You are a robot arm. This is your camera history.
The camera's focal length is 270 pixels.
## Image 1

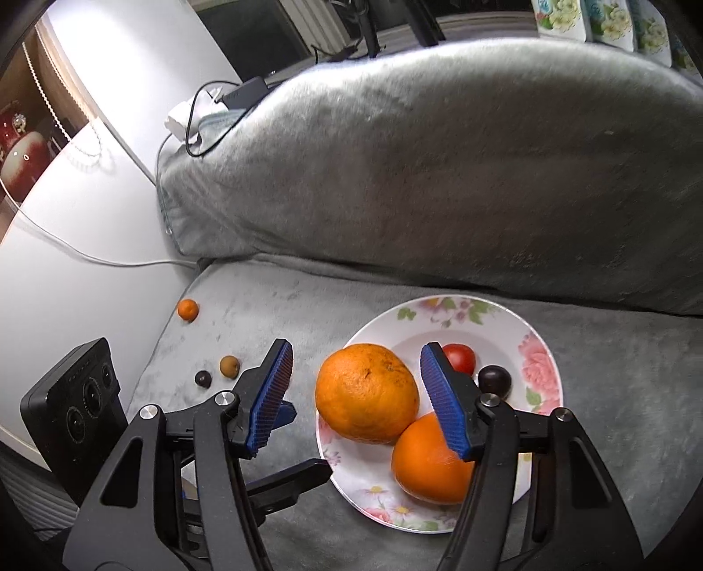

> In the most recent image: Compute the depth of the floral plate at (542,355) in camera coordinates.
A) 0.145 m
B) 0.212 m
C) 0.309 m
A) 0.145 m
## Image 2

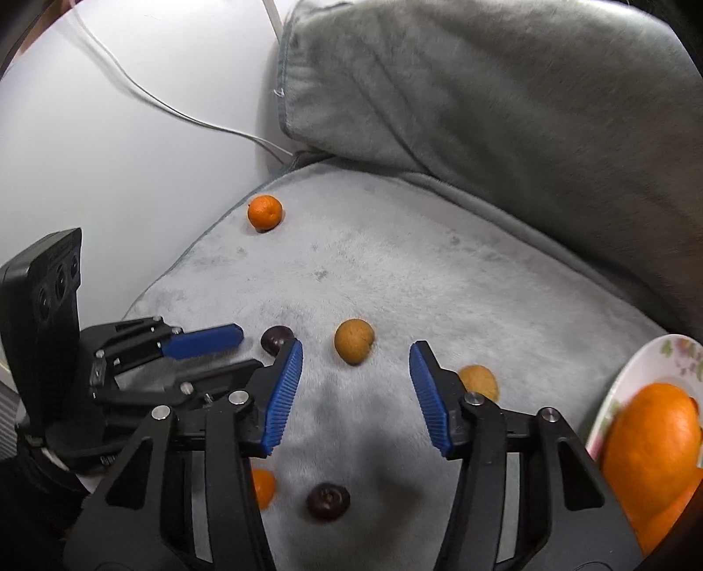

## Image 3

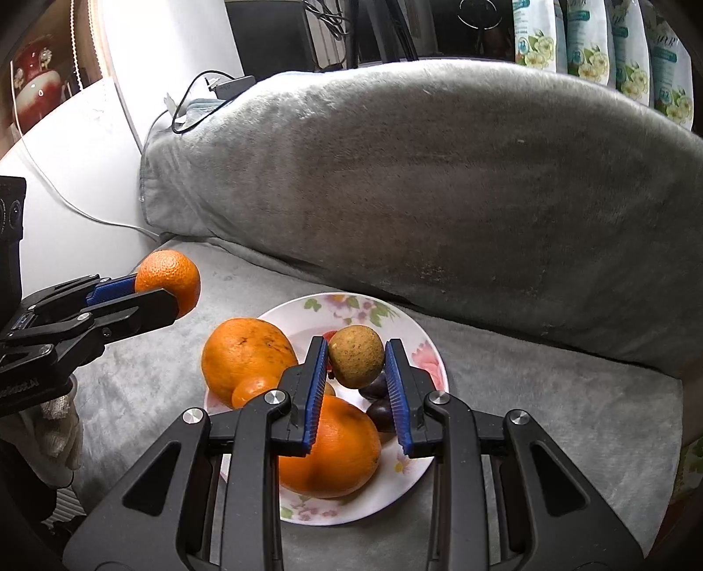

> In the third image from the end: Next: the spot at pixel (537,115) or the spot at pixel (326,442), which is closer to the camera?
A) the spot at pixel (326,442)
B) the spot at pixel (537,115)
B) the spot at pixel (537,115)
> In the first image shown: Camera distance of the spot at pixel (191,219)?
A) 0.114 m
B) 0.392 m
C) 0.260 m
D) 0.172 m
B) 0.392 m
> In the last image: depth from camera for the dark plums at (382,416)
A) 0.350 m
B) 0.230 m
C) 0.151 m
C) 0.151 m
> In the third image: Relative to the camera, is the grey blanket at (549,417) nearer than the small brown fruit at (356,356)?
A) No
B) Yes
A) No
